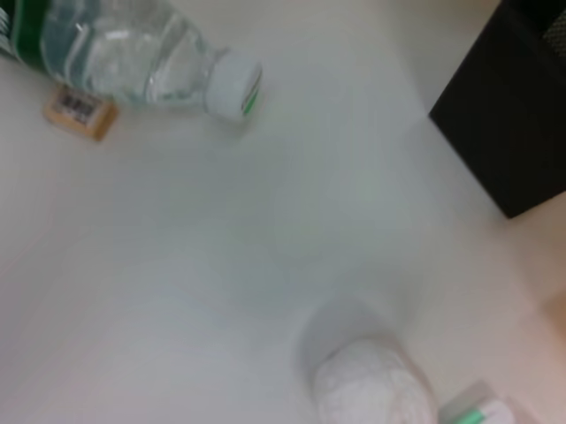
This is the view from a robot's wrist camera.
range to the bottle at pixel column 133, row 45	25.5 centimeters
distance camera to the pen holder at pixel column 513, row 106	22.4 centimeters
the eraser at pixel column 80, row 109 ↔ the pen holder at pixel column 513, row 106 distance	21.1 centimeters
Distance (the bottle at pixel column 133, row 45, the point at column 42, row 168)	8.8 centimeters
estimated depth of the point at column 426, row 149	29.1 centimeters
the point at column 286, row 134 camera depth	29.4 centimeters
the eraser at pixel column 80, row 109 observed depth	28.4 centimeters
